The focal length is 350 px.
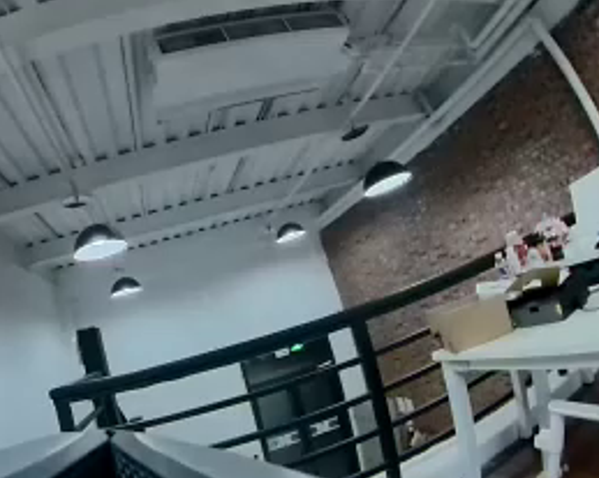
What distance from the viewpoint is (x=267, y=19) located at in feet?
7.625

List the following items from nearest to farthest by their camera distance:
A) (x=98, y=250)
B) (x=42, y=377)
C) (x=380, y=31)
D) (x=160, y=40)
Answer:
(x=160, y=40) → (x=98, y=250) → (x=380, y=31) → (x=42, y=377)

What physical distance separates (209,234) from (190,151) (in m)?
3.087

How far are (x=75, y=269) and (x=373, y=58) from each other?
17.721 feet

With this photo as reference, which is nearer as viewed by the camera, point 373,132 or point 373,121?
point 373,121

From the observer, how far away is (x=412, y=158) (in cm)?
535.0

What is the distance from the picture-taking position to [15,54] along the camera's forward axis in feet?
4.191

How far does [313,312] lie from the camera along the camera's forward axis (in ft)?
22.172

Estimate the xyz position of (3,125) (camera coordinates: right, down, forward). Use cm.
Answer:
(-218.9, -98.8, 199.3)

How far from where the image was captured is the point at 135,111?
9.012 ft

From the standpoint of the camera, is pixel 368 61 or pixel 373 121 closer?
pixel 368 61

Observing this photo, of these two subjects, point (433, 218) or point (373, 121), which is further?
point (433, 218)

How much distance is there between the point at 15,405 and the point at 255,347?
330.4 centimetres

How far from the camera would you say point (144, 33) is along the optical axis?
2046 millimetres

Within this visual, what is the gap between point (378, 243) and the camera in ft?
21.299

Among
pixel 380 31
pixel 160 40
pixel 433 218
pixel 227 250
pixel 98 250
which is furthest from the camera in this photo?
pixel 227 250

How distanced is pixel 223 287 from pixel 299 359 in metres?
2.374

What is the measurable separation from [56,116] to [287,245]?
506.1cm

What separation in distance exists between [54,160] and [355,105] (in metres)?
3.449

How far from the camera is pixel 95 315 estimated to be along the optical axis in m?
5.163

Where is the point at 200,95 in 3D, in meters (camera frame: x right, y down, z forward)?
(-0.653, -1.068, 2.457)

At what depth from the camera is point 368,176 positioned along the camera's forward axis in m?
3.929

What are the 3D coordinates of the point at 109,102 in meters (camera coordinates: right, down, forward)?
(-1.434, -1.172, 2.480)
